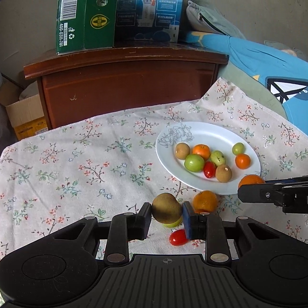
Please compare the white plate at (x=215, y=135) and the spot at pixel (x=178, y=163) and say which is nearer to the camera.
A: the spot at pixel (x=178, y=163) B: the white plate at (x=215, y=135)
A
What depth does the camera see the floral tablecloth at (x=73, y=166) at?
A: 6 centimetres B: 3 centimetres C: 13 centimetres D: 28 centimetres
D
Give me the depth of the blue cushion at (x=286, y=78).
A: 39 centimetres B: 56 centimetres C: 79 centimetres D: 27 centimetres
D
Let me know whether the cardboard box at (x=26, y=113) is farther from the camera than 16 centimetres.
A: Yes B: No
A
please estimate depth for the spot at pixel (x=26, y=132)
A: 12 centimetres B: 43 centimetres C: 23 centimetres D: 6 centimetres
B
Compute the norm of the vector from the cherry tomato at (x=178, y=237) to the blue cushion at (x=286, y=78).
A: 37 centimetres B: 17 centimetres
A
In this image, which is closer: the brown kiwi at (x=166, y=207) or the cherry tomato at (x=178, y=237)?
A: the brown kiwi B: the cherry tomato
A
